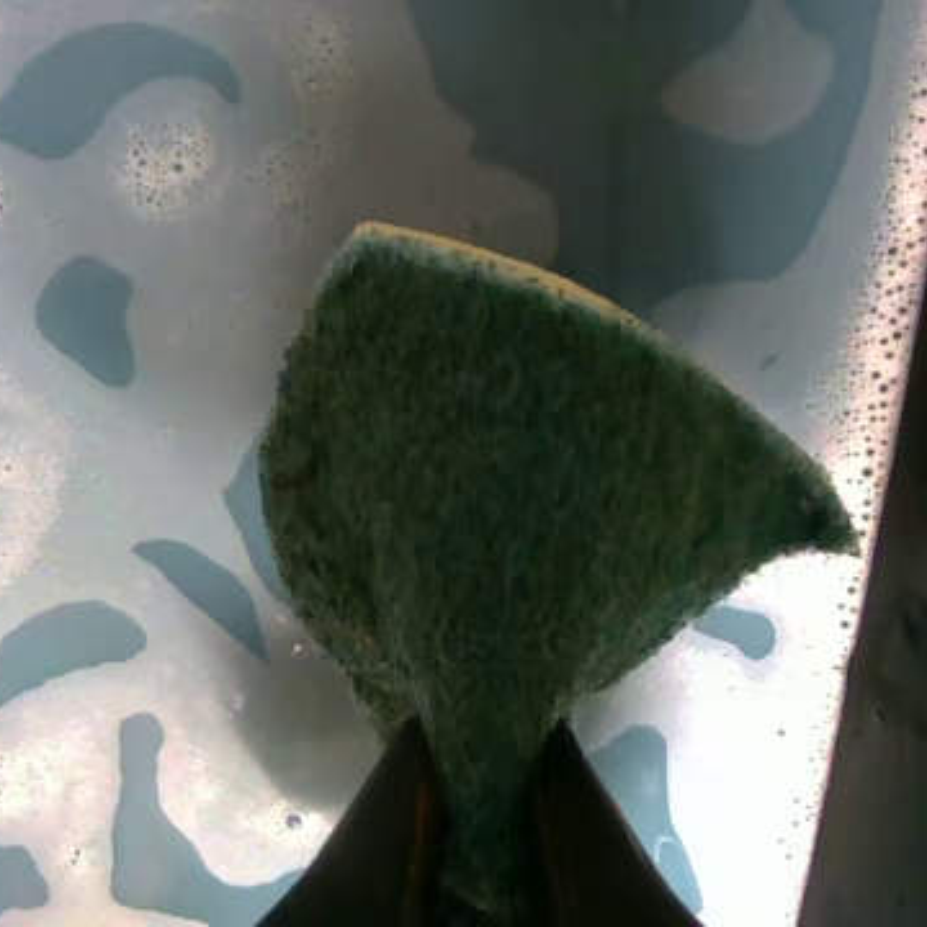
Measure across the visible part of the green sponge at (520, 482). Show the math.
True span ~ 5.1 cm
Edges: (350, 673), (653, 333)
Span in pixels = sqrt((653 - 350)**2 + (673 - 333)**2) = 455 px
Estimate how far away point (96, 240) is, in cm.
12.4
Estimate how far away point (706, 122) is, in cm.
12.0
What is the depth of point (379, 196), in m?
0.122
